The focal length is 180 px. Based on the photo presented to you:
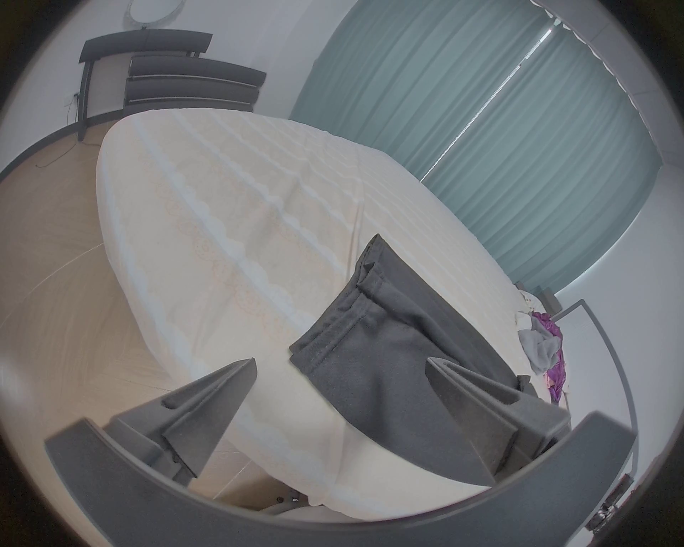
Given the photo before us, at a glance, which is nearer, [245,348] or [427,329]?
[245,348]

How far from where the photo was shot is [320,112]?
1543mm

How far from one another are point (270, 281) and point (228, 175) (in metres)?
0.151

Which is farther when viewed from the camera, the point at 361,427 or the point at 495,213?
the point at 495,213

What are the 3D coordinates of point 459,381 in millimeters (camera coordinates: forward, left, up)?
(63, -50, -46)

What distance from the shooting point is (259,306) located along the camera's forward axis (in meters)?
0.123

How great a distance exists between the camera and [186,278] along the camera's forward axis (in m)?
0.105

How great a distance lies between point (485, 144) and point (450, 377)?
1.769 m

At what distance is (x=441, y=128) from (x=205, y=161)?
5.580 feet

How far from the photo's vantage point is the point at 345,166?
1.371 feet

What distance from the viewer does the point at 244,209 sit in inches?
6.50

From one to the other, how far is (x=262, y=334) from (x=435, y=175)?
1.696 m

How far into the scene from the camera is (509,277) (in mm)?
1345

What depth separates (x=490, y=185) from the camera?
3.720ft

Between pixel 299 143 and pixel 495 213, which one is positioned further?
pixel 495 213

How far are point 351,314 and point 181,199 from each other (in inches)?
7.48

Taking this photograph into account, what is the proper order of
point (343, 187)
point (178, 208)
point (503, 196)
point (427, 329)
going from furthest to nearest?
point (503, 196) → point (343, 187) → point (427, 329) → point (178, 208)

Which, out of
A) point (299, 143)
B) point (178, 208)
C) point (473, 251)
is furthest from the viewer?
point (473, 251)

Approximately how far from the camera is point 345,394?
0.369ft

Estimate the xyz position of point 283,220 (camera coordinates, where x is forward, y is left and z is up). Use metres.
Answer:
(0.186, 0.061, 0.056)

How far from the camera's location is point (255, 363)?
9.2cm

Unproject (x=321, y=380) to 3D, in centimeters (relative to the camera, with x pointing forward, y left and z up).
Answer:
(11.3, 1.3, -7.2)

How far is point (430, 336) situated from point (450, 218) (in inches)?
34.76
